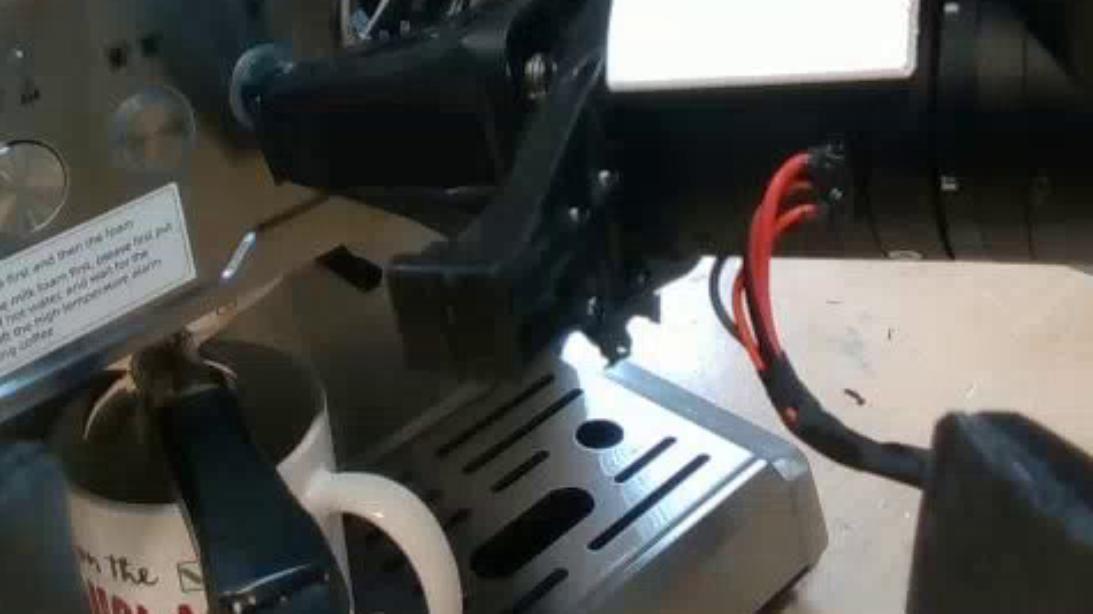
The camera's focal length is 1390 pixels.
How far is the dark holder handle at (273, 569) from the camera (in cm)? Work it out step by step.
True size ≈ 2.6 cm
Edges: (208, 596), (330, 547)
Size in pixels = √((330 − 208)² + (596 − 547)²) = 131 px
Distance = focal length × true size ÷ size in pixels = 1390 × 2.6 ÷ 131 = 27.6 cm
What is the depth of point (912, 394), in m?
0.633
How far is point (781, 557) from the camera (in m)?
0.509
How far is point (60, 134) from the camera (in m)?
0.273
